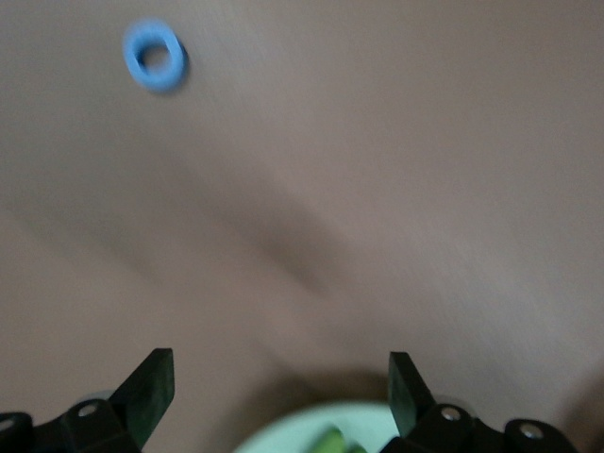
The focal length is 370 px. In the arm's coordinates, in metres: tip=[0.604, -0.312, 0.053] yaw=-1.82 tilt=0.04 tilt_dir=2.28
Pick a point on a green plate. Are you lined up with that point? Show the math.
Green plate: at (365, 424)
Spot straight below the gripper: (290, 321)
Offset right in the picture ≈ 0.044 m
Offset up in the picture ≈ -0.061 m
Picture right, in the arm's axes = (cos(yaw), sin(yaw)) = (cos(-1.82), sin(-1.82)) = (-0.247, -0.969)
Picture up, in the arm's axes = (-sin(yaw), cos(yaw)) = (0.969, -0.247)
Move = offset right × picture right + offset up × picture up = 0.044 × (-0.247, -0.969) + (-0.061) × (0.969, -0.247) = (-0.070, -0.028) m
Goal = tip + move = (0.604, -0.312) + (-0.070, -0.028) = (0.534, -0.340) m
Length of the move = √((-0.070)² + (-0.028)²) = 0.075 m
Lined up (within 0.02 m)? 0.075 ≥ 0.02, so no
